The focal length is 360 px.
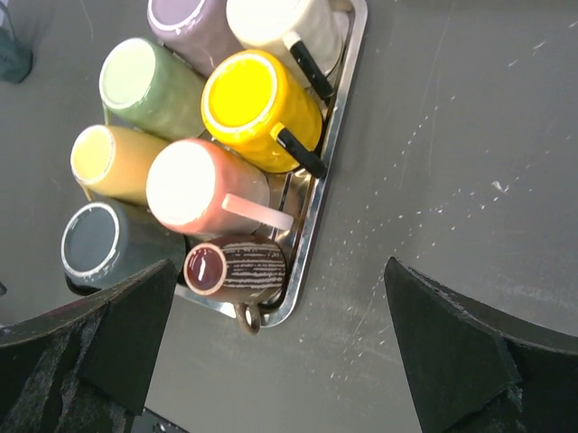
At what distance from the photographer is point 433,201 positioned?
0.307 metres

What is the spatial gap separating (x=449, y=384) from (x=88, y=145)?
34.8cm

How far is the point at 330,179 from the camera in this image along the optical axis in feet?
1.128

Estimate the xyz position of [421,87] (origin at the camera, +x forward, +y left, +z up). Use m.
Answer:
(0.322, -0.121, 0.121)

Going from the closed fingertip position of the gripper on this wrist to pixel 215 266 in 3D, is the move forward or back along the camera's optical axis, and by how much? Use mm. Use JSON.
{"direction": "forward", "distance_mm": 130}

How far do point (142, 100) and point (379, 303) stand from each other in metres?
0.287

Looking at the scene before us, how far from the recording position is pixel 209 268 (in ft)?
0.921

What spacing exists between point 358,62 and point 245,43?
4.50 inches

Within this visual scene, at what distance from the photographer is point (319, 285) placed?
33.6 cm

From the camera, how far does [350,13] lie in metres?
0.352

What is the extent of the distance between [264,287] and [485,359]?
0.249m

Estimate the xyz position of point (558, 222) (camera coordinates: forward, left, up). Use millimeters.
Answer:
(271, -209, -2)

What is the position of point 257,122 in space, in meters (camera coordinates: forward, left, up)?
(0.278, 0.024, 0.076)

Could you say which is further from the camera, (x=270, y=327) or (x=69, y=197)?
(x=69, y=197)

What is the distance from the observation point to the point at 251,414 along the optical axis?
0.347 metres

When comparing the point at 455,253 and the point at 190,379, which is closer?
the point at 455,253

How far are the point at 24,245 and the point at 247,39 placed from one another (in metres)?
0.448

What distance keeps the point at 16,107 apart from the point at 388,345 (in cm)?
63.8

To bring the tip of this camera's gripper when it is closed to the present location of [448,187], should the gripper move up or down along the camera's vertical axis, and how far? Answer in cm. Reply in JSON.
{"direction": "up", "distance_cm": 4.8}

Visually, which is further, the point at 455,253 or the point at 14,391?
the point at 455,253

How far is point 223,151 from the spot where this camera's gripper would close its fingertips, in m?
0.184

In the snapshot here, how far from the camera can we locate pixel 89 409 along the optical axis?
0.084 m

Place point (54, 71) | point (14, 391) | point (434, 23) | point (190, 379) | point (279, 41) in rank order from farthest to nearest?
point (54, 71) → point (190, 379) → point (434, 23) → point (279, 41) → point (14, 391)

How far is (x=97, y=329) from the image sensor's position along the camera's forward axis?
0.285ft

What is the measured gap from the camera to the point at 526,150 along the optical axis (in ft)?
0.935

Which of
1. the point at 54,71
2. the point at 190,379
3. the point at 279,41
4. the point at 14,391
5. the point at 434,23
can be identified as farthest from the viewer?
the point at 54,71

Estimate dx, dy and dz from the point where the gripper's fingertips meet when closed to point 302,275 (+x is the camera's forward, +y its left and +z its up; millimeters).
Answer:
(185, -16, -33)
